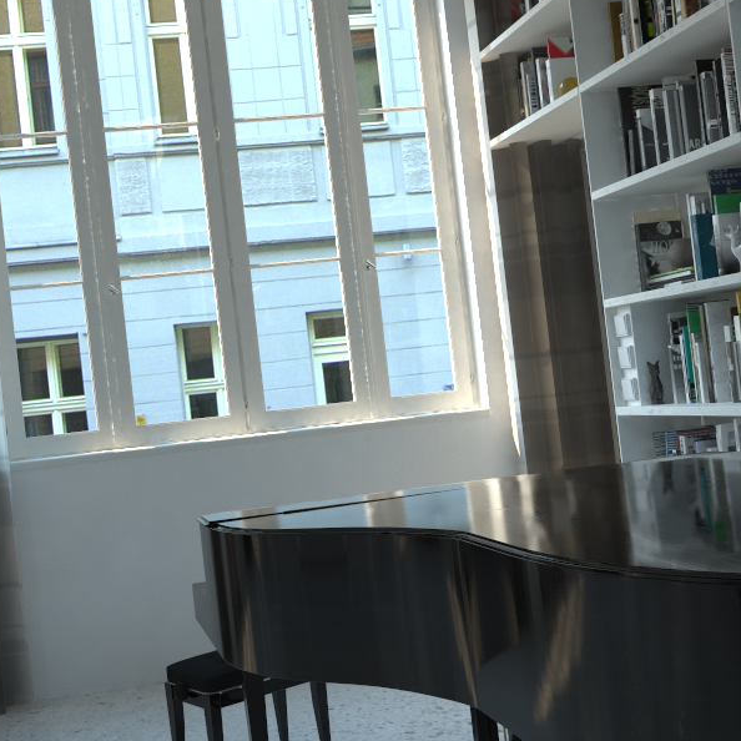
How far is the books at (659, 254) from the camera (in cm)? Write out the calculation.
Endpoints: (648, 221), (648, 289)
True size ≈ 23.1 cm
Apparent size = 289 - 221 = 68 px
Focal length ≈ 1110 px
Distance from the camera = focal length · true size / apparent size = 1110 · 23.1 / 68 = 377.1 cm
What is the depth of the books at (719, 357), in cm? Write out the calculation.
Endpoints: (718, 301), (718, 402)
True size ≈ 30.8 cm
Apparent size = 402 - 301 = 101 px
Distance from the camera = focal length · true size / apparent size = 1110 · 30.8 / 101 = 338.5 cm
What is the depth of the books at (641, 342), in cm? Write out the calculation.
Endpoints: (615, 353), (711, 353)
True size ≈ 32.1 cm
Apparent size = 711 - 615 = 96 px
Distance from the camera = focal length · true size / apparent size = 1110 · 32.1 / 96 = 371.2 cm
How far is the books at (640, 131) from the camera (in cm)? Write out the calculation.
Endpoints: (632, 86), (640, 171)
True size ≈ 28.9 cm
Apparent size = √((640 - 632)² + (171 - 86)²) = 85 px
Distance from the camera = focal length · true size / apparent size = 1110 · 28.9 / 85 = 377.4 cm
